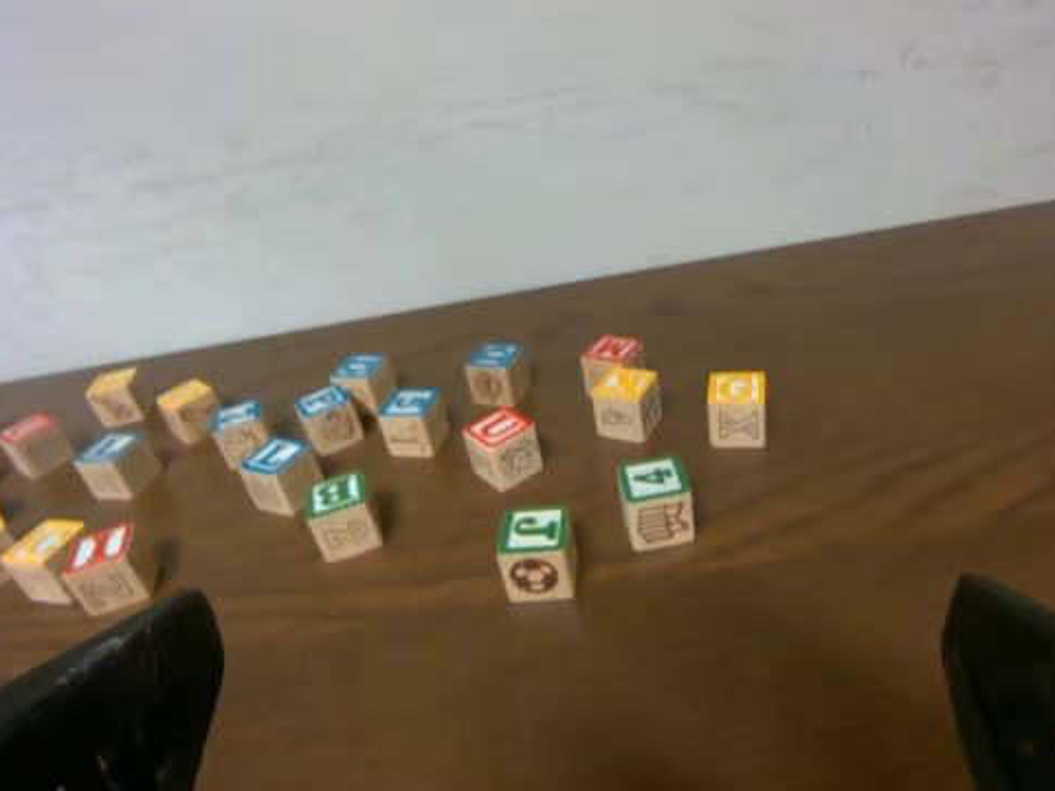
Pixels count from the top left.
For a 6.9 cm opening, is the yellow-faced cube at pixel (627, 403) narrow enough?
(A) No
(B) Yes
B
